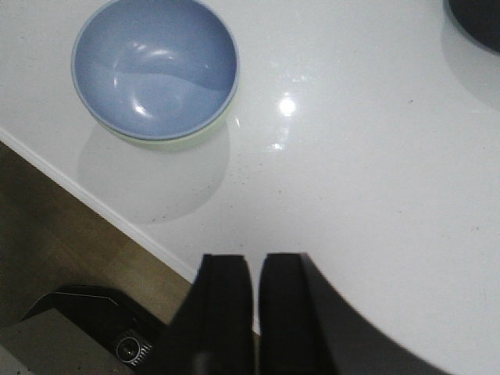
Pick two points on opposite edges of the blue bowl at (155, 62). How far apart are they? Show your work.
Physical size ≈ 12.8 cm
Edges: (72, 70), (237, 70)
Apparent size = 237 − 72 = 165 px
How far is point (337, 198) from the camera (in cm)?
33.8
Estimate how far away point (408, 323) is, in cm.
29.9
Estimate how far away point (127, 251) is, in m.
1.031
